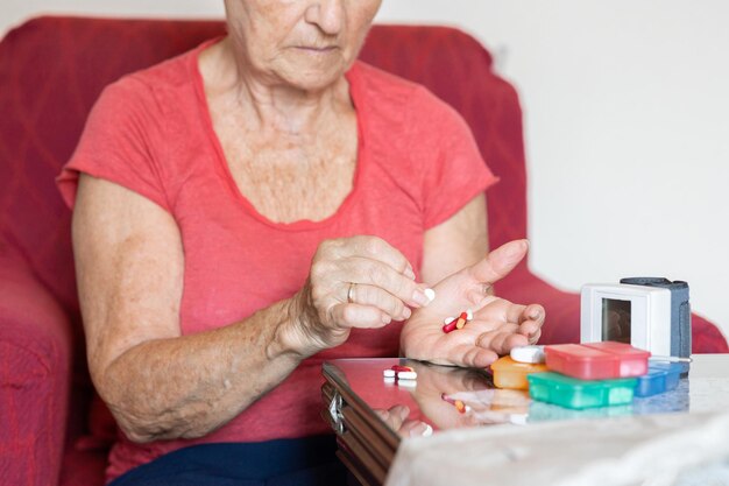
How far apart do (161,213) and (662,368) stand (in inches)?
29.1

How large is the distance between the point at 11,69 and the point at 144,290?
56 cm

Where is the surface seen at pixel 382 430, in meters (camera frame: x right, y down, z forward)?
(0.01, 0.15, 0.83)

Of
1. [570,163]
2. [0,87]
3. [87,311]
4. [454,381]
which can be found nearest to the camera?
[454,381]

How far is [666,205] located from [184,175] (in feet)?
4.54

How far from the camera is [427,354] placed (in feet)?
3.79

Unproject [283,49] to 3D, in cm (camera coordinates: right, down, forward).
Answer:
(-11, -26, 140)

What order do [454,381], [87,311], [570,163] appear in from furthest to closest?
1. [570,163]
2. [87,311]
3. [454,381]

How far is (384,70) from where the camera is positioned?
1834 mm

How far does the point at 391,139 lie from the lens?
1.57 metres

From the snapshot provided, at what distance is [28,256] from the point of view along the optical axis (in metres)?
1.65

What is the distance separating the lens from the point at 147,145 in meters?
1.45

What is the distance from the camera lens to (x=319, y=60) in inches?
55.3

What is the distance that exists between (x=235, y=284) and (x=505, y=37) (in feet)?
3.99

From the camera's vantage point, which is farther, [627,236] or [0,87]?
[627,236]

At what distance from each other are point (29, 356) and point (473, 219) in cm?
69

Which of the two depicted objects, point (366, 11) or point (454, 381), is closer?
point (454, 381)

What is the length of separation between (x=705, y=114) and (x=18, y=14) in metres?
1.52

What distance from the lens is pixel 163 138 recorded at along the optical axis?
1.46 metres

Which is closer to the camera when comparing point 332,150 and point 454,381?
point 454,381

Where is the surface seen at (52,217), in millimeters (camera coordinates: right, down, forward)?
(-489, -40, 1664)

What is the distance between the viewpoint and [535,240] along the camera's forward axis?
246cm

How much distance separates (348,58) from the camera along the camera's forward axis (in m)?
1.44
